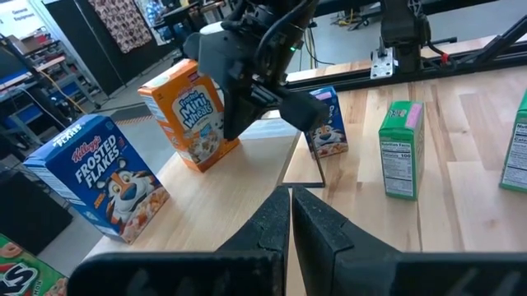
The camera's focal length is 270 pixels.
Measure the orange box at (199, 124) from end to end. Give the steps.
True span: about 12.5 cm
Opposite edges: (165, 71), (220, 157)
Span in pixels = sqrt((220 - 165)^2 + (157 - 71)^2) = 102 px
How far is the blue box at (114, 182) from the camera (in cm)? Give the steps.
True span: about 12.5 cm
Opposite edges: (58, 134), (152, 216)
Span in pixels = sqrt((152 - 58)^2 + (216 - 134)^2) = 125 px
Distance = focal length * true span / span in pixels = 270 * 12.5 / 125 = 27.0 cm
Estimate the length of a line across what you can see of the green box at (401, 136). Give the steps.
True span: about 13.7 cm
Opposite edges: (401, 101), (401, 197)
Span in pixels = 197 - 101 = 96 px
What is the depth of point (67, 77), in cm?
371.1
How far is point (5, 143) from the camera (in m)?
2.917
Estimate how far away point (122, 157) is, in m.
0.277
